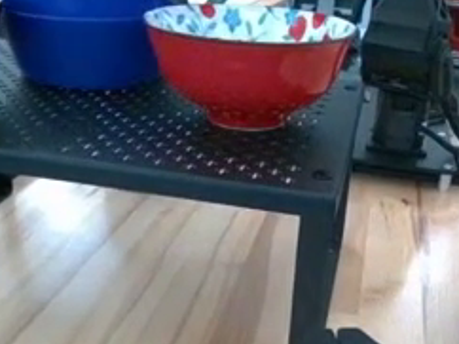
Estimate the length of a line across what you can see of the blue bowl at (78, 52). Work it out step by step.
Physical span ≈ 4.4 cm
Edge pixels: (80, 88), (83, 20)
Span in pixels = sqrt((83 - 80)^2 + (88 - 20)^2) = 68 px
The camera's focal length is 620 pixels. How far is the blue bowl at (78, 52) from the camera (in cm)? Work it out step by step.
Depth = focal length * physical span / span in pixels = 620 * 4.4 / 68 = 40.1 cm
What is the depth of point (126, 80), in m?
0.404
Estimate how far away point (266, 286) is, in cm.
46.0
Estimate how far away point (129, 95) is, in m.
0.392
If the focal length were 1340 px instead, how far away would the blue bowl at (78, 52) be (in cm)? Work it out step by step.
Depth = focal length * physical span / span in pixels = 1340 * 4.4 / 68 = 86.7 cm
